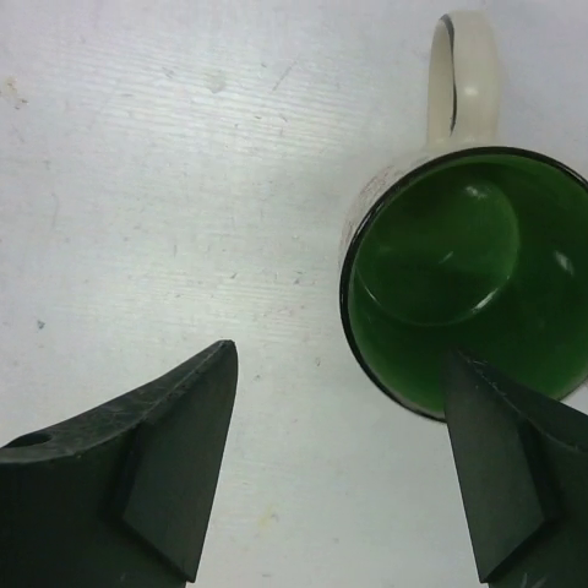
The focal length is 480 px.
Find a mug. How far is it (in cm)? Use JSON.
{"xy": [479, 248], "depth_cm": 26.4}
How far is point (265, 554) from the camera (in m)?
0.33
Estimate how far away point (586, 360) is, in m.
0.18
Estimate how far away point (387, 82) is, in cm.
24.8
